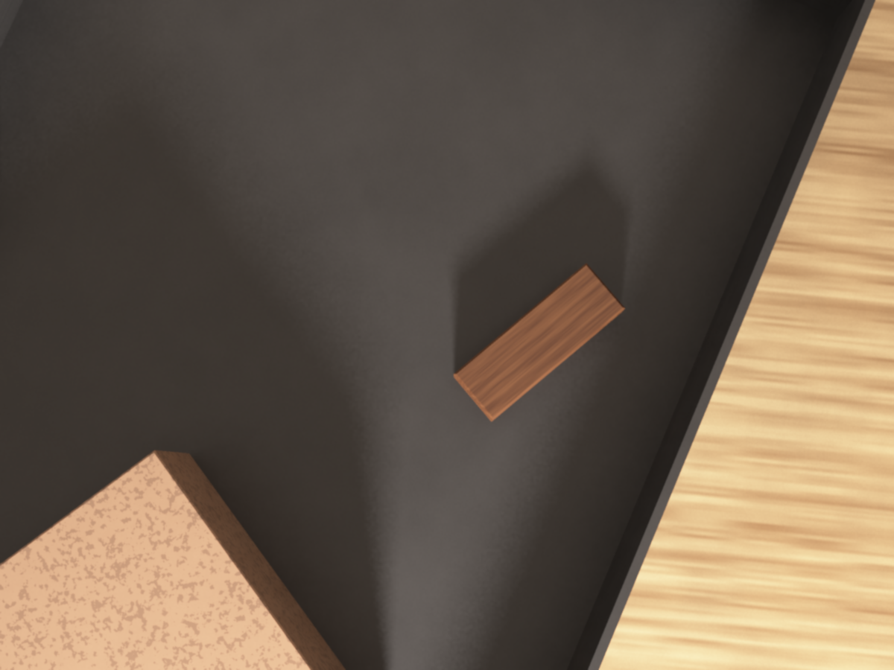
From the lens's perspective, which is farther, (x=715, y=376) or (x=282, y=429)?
(x=282, y=429)

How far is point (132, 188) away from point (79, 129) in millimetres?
42

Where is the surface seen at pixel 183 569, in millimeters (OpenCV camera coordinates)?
(-116, 103, 622)

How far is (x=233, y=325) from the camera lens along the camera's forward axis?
0.715 metres

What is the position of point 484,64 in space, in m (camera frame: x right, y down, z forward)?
(0.019, -0.139, 0.727)

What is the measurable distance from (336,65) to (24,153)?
166 millimetres

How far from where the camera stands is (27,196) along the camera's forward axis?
2.370 ft

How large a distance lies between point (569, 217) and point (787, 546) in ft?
0.649

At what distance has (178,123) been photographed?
726 mm

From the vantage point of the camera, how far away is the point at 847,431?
709mm

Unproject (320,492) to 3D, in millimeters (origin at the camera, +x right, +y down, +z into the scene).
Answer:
(-63, 79, 706)

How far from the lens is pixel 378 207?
720 mm

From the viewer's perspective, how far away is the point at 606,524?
70.3 centimetres

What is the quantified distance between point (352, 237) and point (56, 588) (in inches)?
8.86

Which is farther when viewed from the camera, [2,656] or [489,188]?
[489,188]

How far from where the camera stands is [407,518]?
0.704m

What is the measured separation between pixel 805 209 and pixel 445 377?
203 millimetres

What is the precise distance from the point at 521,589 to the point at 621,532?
0.188ft

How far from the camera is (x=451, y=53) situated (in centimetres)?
72.8

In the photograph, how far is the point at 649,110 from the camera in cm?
72.4

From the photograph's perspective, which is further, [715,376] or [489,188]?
[489,188]
